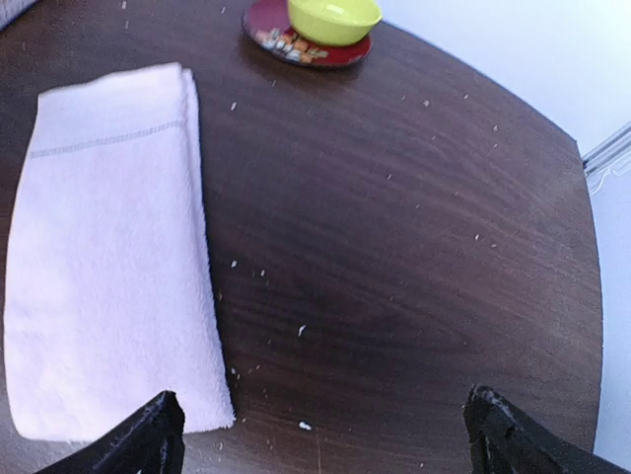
<question>Quick one: the plate seen at [296, 47] nearer the lens than the point at [238, 284]?</question>
<answer>No</answer>
<question>Where along the depth axis is the point at [208, 128], counting from the camera?</question>
<answer>Approximately 27.3cm</answer>
<question>Is it the point at [153, 332] or the point at [375, 326] that's closer to the camera?</question>
<answer>The point at [153, 332]</answer>
<question>depth of the point at [353, 13]</question>
<answer>Approximately 35.0cm</answer>
